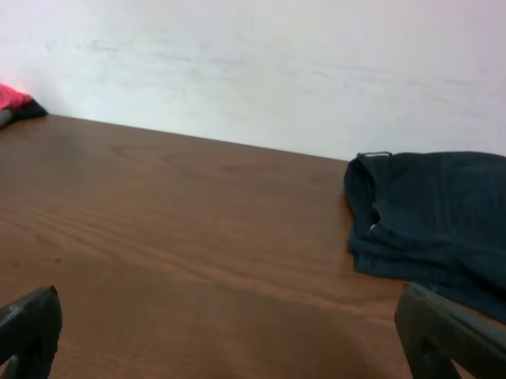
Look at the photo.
Quick sanity check: is the navy garment at pixel (459, 226) closer than 40 in to the end effector tips? True or false? True.
